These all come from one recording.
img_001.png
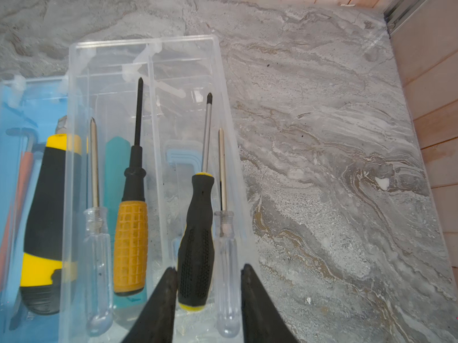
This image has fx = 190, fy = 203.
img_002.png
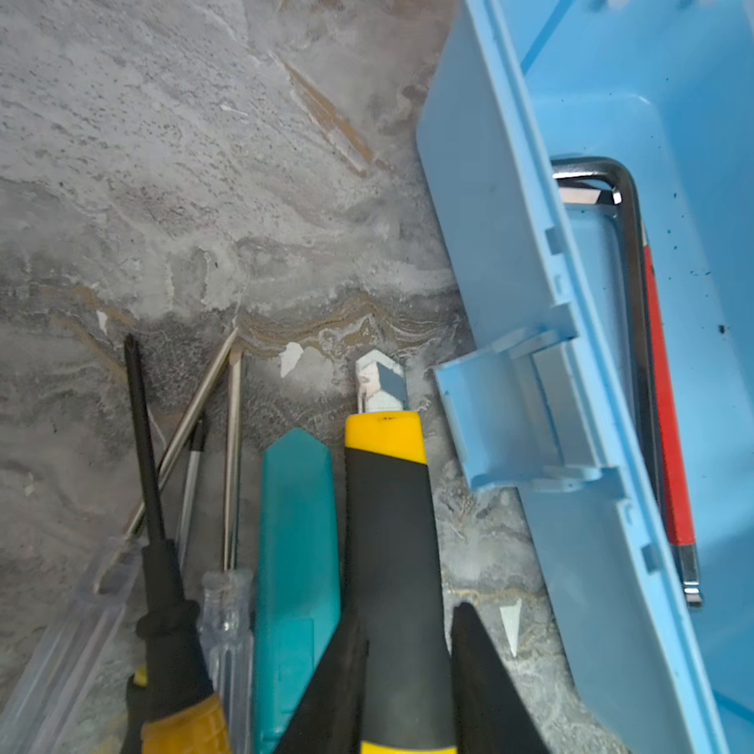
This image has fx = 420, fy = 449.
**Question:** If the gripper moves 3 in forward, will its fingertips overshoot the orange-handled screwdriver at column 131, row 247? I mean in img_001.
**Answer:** Yes

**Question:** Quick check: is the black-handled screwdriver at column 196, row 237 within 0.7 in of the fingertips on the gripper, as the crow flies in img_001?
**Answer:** No

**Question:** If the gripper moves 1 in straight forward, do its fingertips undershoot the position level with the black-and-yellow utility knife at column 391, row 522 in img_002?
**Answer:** Yes

